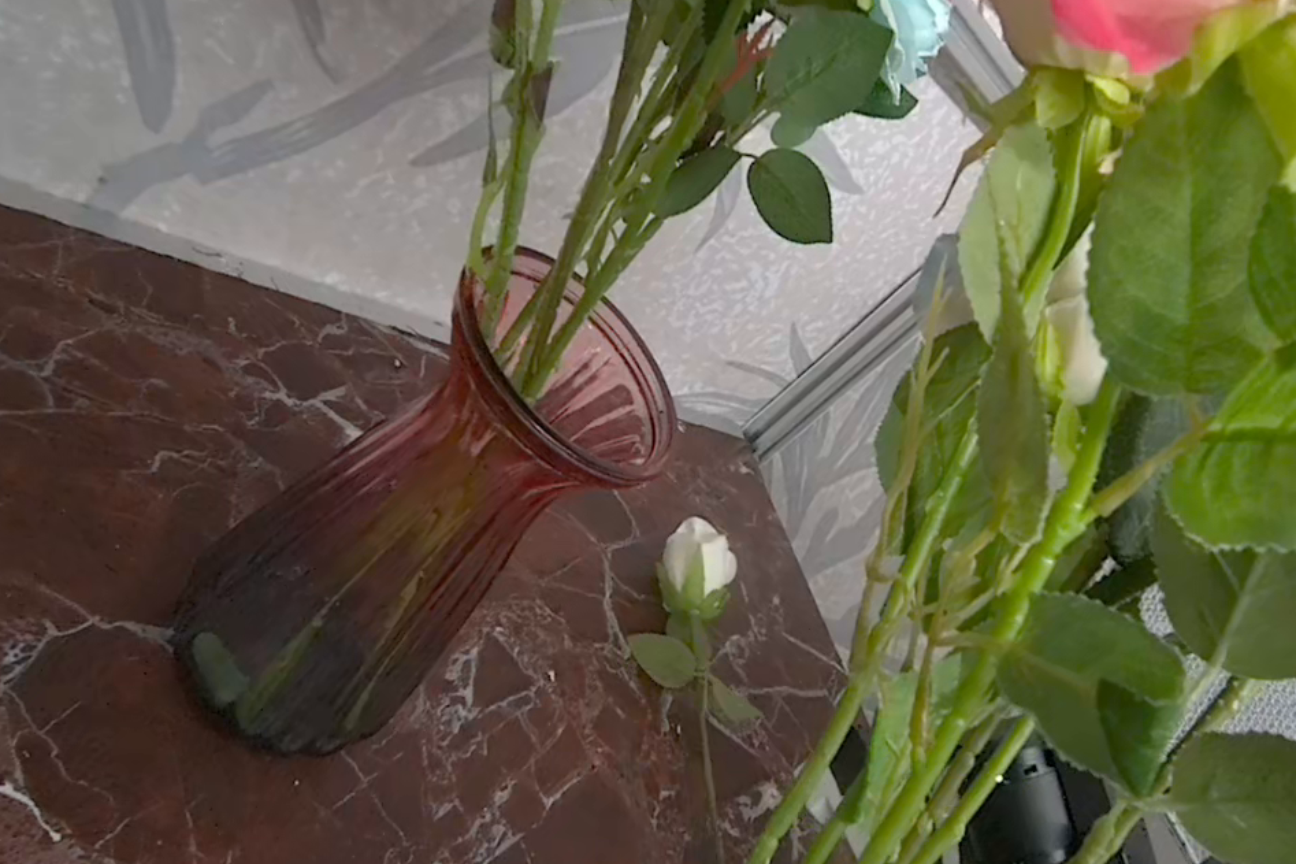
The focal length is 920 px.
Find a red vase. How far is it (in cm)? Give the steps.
Position in the image: (327, 601)
Edge pixels: (230, 728), (617, 312)
Apparent size = sqrt((617 - 230)^2 + (728 - 312)^2) = 568 px
Real size: about 22.6 cm
Depth = focal length * real size / apparent size = 920 * 22.6 / 568 = 36.6 cm
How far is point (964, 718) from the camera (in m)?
0.19
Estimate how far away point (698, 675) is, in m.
0.66
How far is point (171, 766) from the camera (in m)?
0.37
